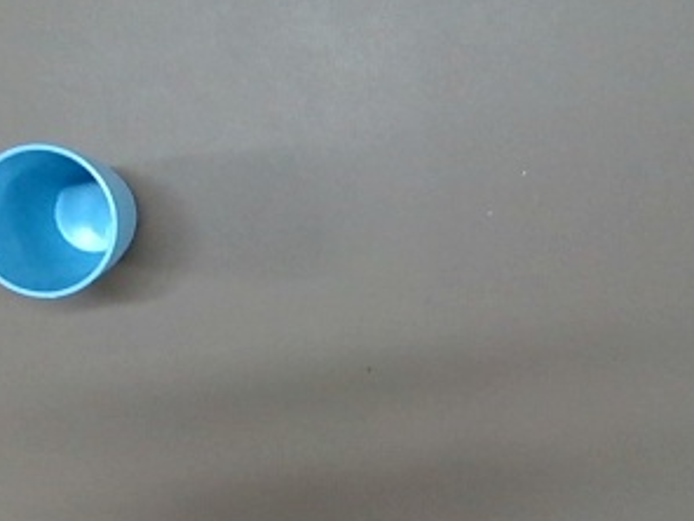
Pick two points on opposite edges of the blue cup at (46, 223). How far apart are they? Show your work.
True span: about 8.8 cm
Edge pixels: (19, 293), (75, 153)
Span in the image = sqrt((75 - 19)^2 + (293 - 153)^2) = 151 px
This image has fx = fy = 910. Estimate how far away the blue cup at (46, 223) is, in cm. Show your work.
Distance = focal length * true span / span in the image = 910 * 8.8 / 151 = 53.0 cm
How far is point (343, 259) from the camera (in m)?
0.556
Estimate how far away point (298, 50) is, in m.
0.531
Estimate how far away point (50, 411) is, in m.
0.583
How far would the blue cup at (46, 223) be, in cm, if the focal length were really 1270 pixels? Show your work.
Distance = focal length * true span / span in the image = 1270 * 8.8 / 151 = 74.0 cm
